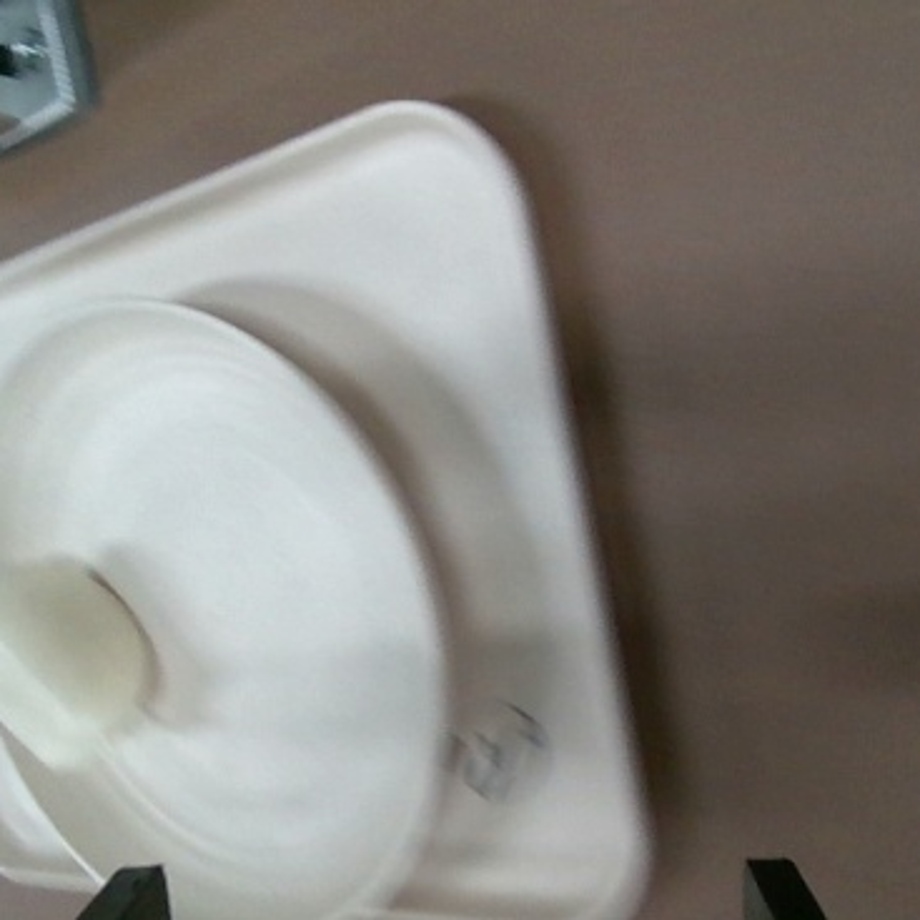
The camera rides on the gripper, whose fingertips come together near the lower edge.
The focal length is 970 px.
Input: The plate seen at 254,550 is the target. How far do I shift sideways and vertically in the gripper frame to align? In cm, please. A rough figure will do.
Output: left 7; up 4
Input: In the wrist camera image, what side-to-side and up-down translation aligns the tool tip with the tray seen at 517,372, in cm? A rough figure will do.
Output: right 1; up 9
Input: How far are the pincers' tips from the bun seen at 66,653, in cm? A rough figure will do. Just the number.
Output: 20
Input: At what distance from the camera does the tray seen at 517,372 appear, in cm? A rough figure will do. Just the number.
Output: 25
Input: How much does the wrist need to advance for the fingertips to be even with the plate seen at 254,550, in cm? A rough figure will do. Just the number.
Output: 14
